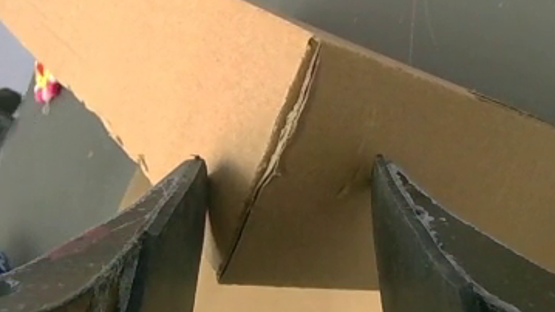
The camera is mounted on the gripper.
Q: Which way should the camera turn, right or left, for the box at (187, 70) to leave the frame before whatever is at the centre of the current view does?
A: Right.
Q: If you counted objects on each side of the photo's vertical midline, which side's count, right or left, would include the box at (187, 70)?
A: Left.
